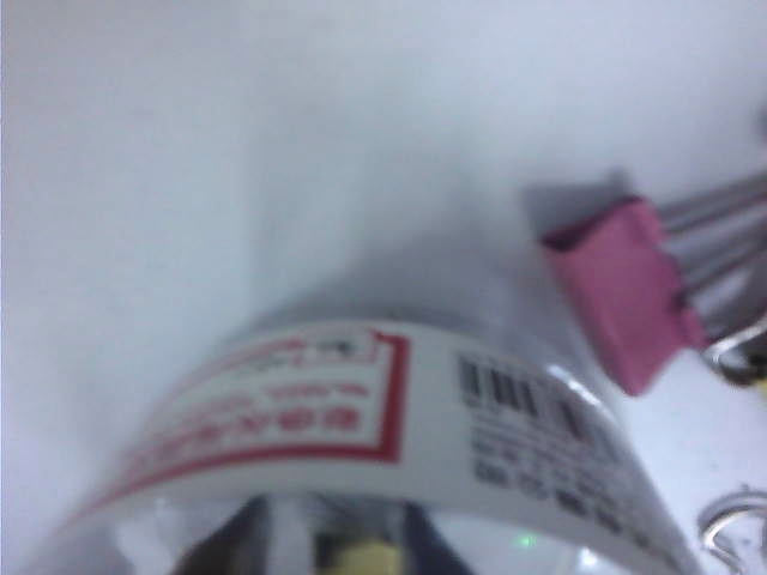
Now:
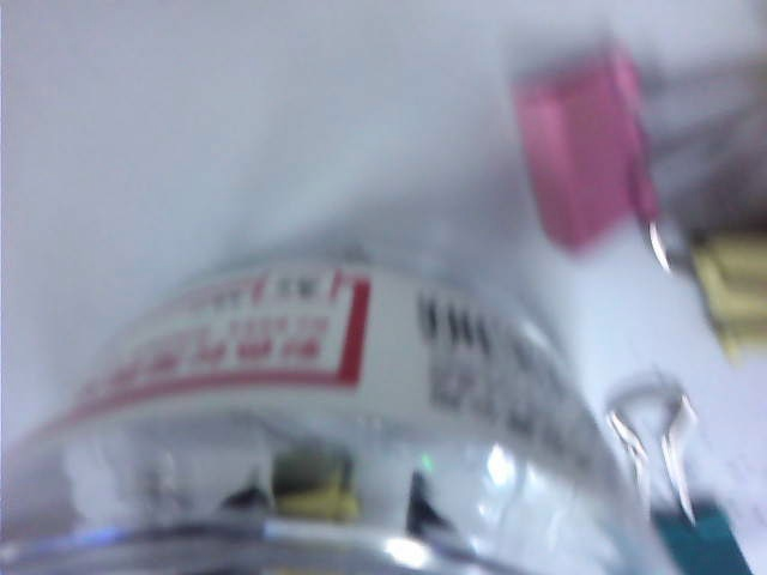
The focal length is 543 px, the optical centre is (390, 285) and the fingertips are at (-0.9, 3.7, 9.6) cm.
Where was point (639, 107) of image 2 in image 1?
[669, 247]
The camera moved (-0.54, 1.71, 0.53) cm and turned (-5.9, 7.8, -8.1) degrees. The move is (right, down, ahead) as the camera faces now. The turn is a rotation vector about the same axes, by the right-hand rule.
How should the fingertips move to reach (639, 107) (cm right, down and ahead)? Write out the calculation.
Match in image 1: (669, 247)
Lens distortion: small
Without the rotation = (669, 247) rotated by (5.9, -7.8, 8.1) degrees = (589, 227)
Disparity in y = 227 - 107 = 120 px
Pixels from centre = 227 - 285 = -58 px
Depth = (focal length * move down - pixels from centre * move ahead) / disparity = (543 * 1.71 - (-58) * 0.53) / 120 = (928.53 - (-30.74)) / 120 = 959.27 / 120 = 8.0 cm
Right of the camera = (x - centre x) * depth / focal length = (639 - 390) * 8.0 / 543 = 3.7 cm
Down from the camera = (y - centre y) * depth / focal length = (107 - 285) * 8.0 / 543 = -2.6 cm
From the fingertips = (right, down, depth) - fingertips = (3.7, -2.6, 8.0) - (-0.9, 3.7, 9.6) = (4.6, -6.3, -1.6) cm
Would the fingertips close on that exact spot? no
